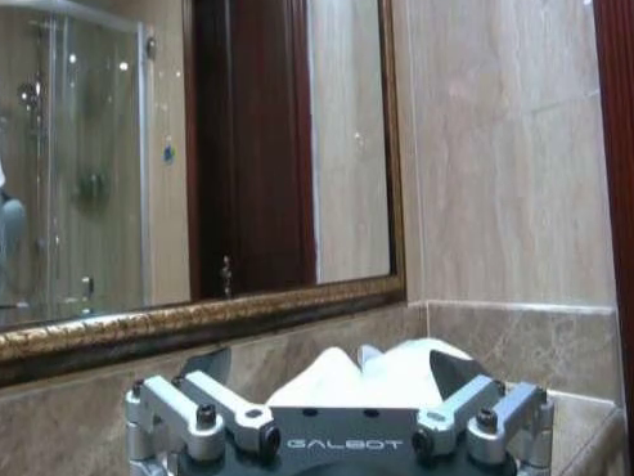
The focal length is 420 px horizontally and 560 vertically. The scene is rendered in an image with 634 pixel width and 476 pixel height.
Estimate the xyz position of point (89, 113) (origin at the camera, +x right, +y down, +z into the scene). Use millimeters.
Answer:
(-1292, -529, 2319)

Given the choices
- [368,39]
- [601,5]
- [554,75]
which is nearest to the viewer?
[601,5]

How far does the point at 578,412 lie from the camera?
69.6 centimetres

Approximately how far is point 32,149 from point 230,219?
4.302ft

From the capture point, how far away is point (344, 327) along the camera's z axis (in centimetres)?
78.7

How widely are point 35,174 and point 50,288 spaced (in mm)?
485

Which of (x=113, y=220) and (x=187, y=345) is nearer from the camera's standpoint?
(x=187, y=345)

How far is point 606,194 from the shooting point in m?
0.739

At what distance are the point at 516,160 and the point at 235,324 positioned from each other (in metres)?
0.612

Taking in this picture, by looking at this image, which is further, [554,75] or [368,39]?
[368,39]

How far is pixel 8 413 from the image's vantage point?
435 mm

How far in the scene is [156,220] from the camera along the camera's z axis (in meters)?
2.030

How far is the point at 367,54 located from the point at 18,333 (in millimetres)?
943

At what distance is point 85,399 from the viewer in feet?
1.595

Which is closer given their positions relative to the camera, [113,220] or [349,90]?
[349,90]

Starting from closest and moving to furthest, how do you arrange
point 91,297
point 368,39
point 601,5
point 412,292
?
point 601,5 < point 412,292 < point 368,39 < point 91,297

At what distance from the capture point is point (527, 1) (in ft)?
2.750

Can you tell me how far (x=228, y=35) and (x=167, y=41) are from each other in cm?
40.1

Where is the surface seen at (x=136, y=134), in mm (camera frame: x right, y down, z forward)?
(-947, -409, 2157)

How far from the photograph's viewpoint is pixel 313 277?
1.223 metres

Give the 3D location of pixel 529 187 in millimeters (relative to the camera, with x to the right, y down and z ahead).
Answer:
(420, -77, 831)

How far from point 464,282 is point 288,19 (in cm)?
92.4

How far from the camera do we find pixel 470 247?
91.7cm
